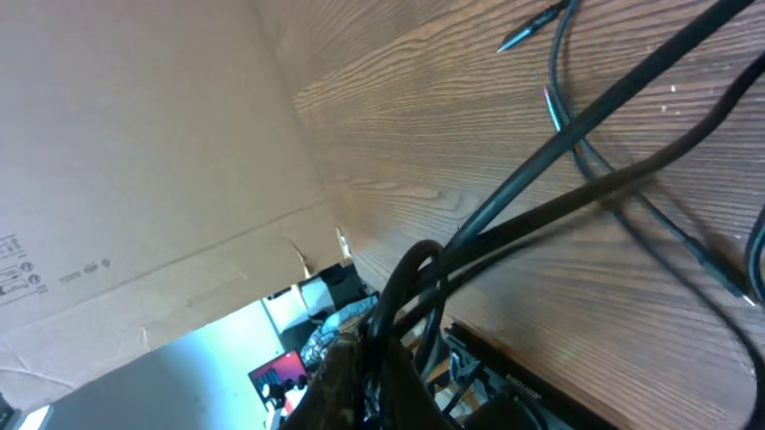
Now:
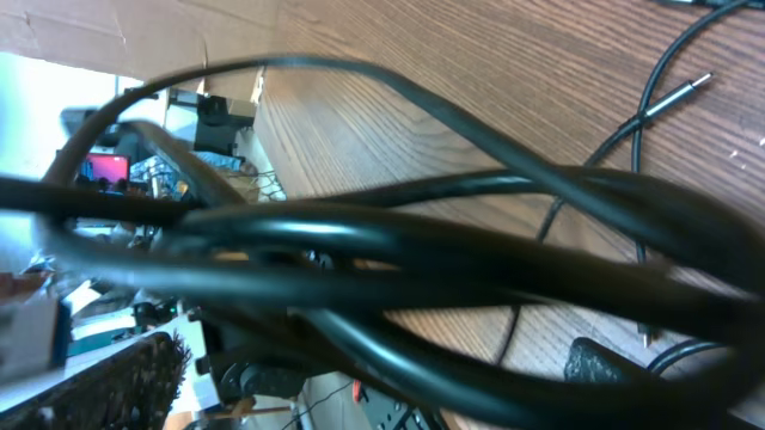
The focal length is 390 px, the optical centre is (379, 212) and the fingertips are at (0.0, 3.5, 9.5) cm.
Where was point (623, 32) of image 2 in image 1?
[526, 74]
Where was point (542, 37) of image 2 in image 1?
[483, 106]
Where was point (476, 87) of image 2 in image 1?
[469, 163]
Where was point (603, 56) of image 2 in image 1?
[528, 95]
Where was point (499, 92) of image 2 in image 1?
[485, 158]
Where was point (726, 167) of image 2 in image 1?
[668, 120]
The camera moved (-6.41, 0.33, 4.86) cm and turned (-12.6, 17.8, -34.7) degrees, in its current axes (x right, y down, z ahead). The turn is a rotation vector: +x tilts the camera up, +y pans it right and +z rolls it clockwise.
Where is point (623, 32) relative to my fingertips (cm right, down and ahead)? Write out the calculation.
In image 1: (526, 74)
Lens distortion: small
Corrected for the turn = (526, 74) rotated by (12.6, -17.8, 34.7) degrees = (486, 68)
Parallax in x = 486 − 623 = -137 px
Pixels from centre = 486 − 379 = 107 px
Depth = (focal length × move right − pixels from centre × move ahead) ÷ parallax = (390 × (-6.41) − 107 × 4.86) ÷ (-137) = (-2499.9 − 520.02) ÷ (-137) = -3019.92 ÷ (-137) = 22.0 cm
Right of the camera ≈ 14.0 cm
Down from the camera ≈ -10.3 cm
Offset = (right, down, depth) − fingertips = (14.0, -10.3, 22.0) − (0.0, 3.5, 9.5) = (14.0, -13.8, 12.5) cm
Between the fingers? no
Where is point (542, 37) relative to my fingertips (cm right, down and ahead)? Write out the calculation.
In image 1: (483, 106)
Lens distortion: small
Corrected for the turn = (483, 106) rotated by (12.6, -17.8, 34.7) degrees = (436, 67)
Parallax in x = 436 − 542 = -106 px
Pixels from centre = 436 − 379 = 57 px
Depth = (focal length × move right − pixels from centre × move ahead) ÷ parallax = (390 × (-6.41) − 57 × 4.86) ÷ (-106) = (-2499.9 − 277.02) ÷ (-106) = -2776.92 ÷ (-106) = 26.2 cm
Right of the camera ≈ 11.1 cm
Down from the camera ≈ -11.9 cm
Offset = (right, down, depth) − fingertips = (11.1, -11.9, 26.2) − (0.0, 3.5, 9.5) = (11.1, -15.4, 16.7) cm
Between the fingers? no
